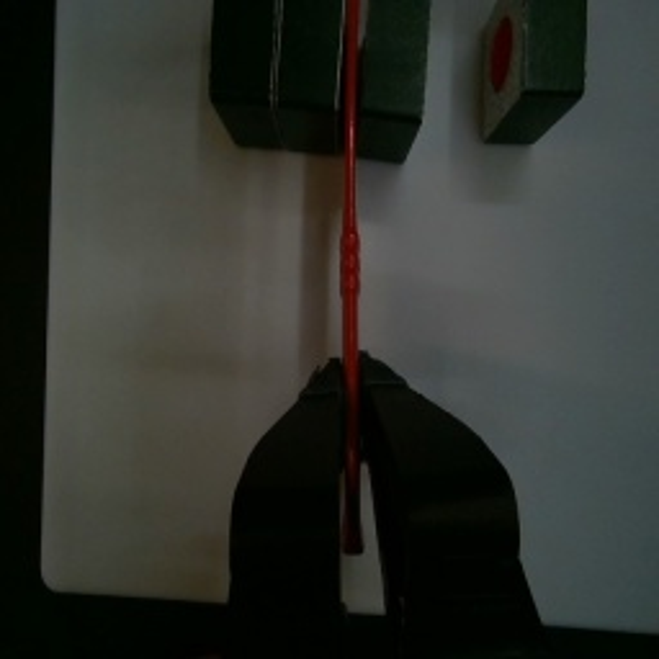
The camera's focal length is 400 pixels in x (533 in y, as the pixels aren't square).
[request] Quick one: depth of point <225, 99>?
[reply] 0.112 m.
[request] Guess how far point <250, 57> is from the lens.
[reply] 0.111 m.
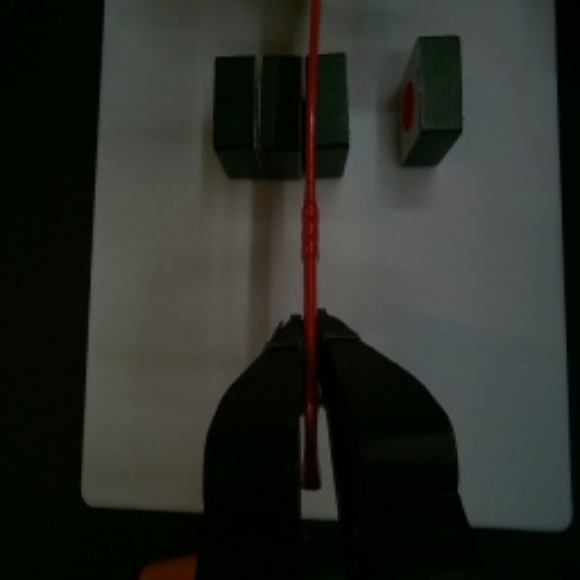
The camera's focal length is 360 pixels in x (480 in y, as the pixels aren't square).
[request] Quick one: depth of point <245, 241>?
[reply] 0.182 m.
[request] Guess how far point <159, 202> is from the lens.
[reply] 0.185 m.
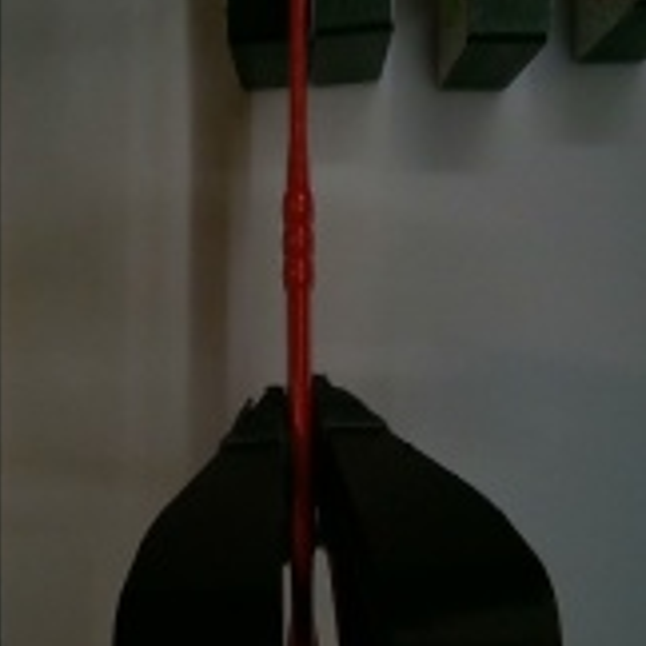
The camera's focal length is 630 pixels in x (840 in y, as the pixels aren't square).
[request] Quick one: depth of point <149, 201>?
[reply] 0.171 m.
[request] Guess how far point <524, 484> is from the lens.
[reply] 0.177 m.
